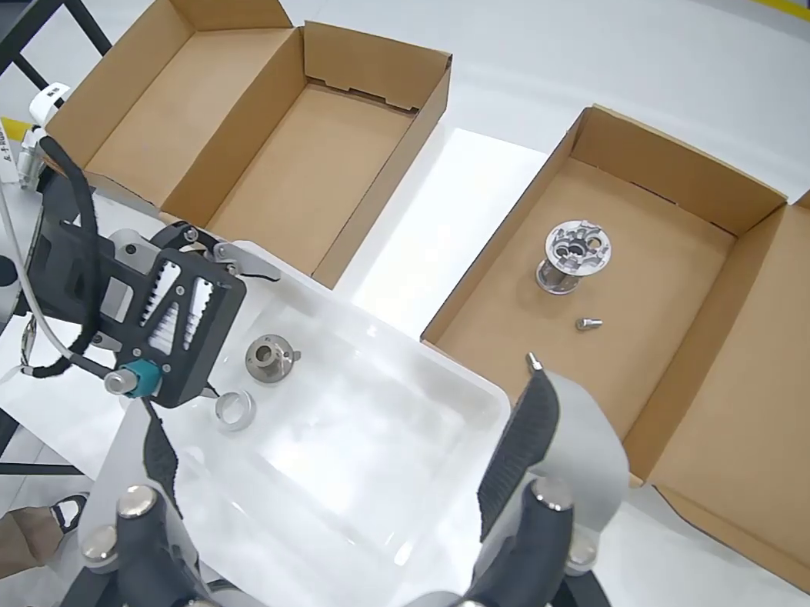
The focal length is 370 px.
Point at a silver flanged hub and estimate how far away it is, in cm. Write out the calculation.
Pixel: (577, 248)
Edges: (552, 230), (585, 276)
Size in the image = √((585 - 552)² + (276 - 230)²) = 57 px
Physical size ≈ 5.4 cm
Distance from the camera = focal length × physical size / size in the image = 370 × 5.4 / 57 = 35.1 cm
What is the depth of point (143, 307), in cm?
16.6
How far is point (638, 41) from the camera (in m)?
1.047
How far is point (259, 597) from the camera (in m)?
0.363
